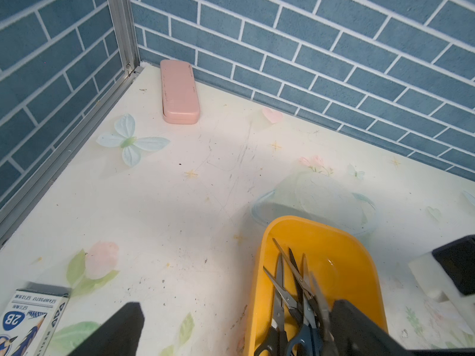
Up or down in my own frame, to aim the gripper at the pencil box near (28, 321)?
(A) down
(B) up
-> A
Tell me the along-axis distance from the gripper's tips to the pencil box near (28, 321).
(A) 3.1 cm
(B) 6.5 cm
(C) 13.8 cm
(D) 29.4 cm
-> B
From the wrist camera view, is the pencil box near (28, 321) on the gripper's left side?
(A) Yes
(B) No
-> A
